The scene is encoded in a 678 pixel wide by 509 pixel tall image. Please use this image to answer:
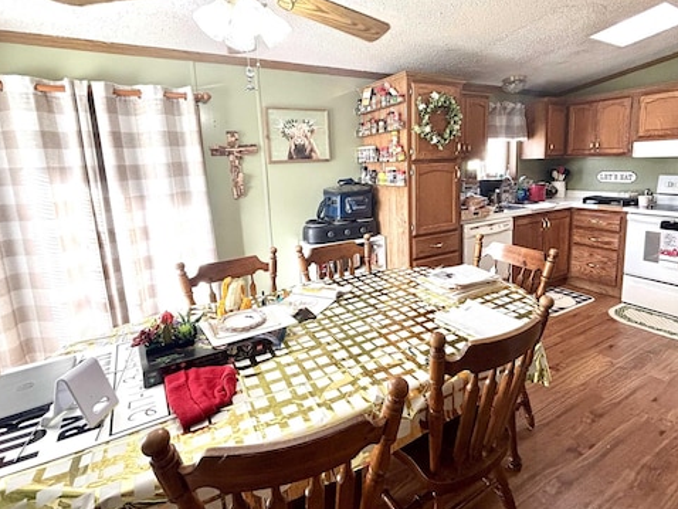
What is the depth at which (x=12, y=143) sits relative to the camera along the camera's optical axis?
85.6 inches

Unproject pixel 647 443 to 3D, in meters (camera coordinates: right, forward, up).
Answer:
(1.57, 1.76, -0.95)

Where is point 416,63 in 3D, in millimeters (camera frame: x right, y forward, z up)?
(685, 2913, 1684)

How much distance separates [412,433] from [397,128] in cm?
226

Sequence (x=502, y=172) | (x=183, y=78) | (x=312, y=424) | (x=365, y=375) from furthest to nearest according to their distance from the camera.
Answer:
(x=502, y=172)
(x=183, y=78)
(x=365, y=375)
(x=312, y=424)

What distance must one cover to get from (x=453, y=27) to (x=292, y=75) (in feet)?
4.32

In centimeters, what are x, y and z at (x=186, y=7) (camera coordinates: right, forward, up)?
(-84, 194, 138)

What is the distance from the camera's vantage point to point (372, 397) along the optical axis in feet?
3.45

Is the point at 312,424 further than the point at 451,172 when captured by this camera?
No

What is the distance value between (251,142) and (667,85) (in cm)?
378

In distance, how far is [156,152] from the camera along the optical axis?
246cm

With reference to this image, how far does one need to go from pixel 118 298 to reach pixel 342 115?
223cm

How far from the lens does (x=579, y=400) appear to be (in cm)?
209

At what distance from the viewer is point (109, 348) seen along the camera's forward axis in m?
1.43

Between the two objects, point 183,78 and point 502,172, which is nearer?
point 183,78

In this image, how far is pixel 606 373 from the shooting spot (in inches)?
90.1

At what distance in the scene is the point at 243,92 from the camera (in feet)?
9.01

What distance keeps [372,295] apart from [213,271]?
0.85m

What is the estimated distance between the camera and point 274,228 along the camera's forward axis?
3110mm

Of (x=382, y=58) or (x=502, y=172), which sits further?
(x=502, y=172)

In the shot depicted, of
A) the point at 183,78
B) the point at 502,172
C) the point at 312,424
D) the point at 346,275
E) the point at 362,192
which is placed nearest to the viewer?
the point at 312,424

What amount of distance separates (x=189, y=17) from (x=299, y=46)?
75 cm

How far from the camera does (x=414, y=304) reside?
1.60 metres
